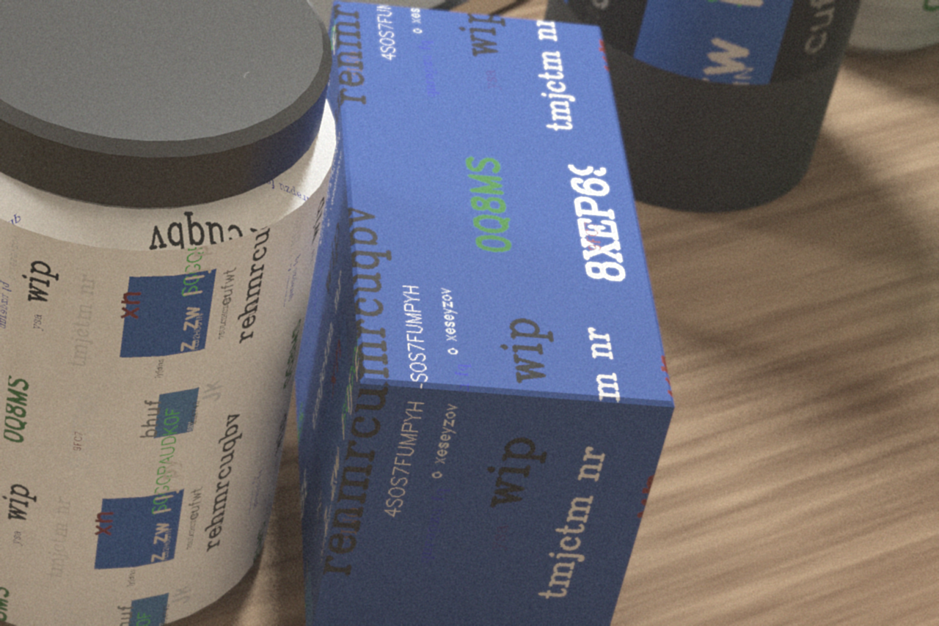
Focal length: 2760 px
how far apart the surface at (379, 556) and the surface at (215, 428)
(in inches) Round it. Leave out the unit. 2
What's the distance to the surface at (860, 286) from the camera position, in inches? Round it. Leave out the unit. 27
The box at (475, 330): less than 50 inches from camera? (yes/no) Yes.
How far off is the surface at (139, 483) from whoever took this picture, in inches? Round it. Leave out the unit. 20
How far do you reckon the surface at (331, 539) is from the box at (475, 330), in inches? Round it. Leave out the unit. 2
Given 9 inches, is the surface at (331, 292) nearer the camera than that? (yes/no) No.
